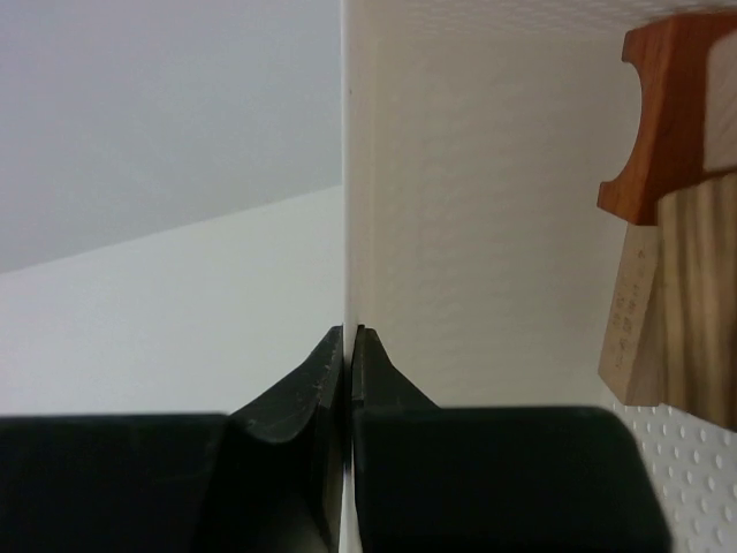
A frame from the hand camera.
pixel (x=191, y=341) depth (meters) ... 0.68
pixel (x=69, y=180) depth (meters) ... 0.62
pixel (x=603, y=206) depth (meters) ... 0.22
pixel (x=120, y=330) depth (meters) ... 0.67
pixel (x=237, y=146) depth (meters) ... 0.63
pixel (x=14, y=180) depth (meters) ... 0.61
